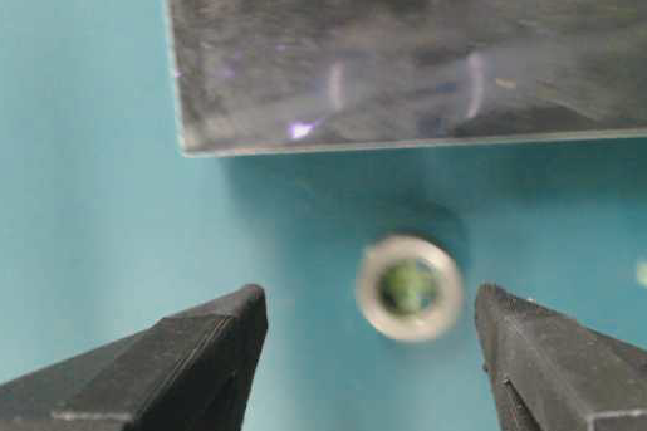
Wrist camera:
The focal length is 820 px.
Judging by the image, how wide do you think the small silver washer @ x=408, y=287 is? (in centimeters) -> 2.5 cm or so.
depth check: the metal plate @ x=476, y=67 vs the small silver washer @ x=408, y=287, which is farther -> The small silver washer is the farther one.
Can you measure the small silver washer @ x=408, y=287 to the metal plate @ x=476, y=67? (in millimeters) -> About 60 mm.
